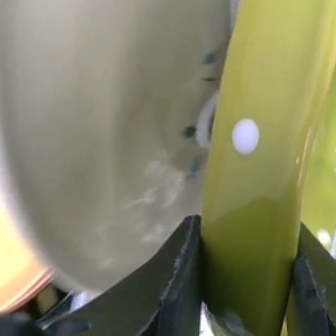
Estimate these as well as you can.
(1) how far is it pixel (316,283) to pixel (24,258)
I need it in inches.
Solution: approx. 8.3 inches
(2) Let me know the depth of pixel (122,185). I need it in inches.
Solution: approx. 7.3 inches
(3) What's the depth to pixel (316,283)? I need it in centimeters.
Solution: approx. 9.2 centimeters
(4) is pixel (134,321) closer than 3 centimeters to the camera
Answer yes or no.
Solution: no
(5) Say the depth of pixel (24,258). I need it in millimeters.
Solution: approx. 276 millimeters
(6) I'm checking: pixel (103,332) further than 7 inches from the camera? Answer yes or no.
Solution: no
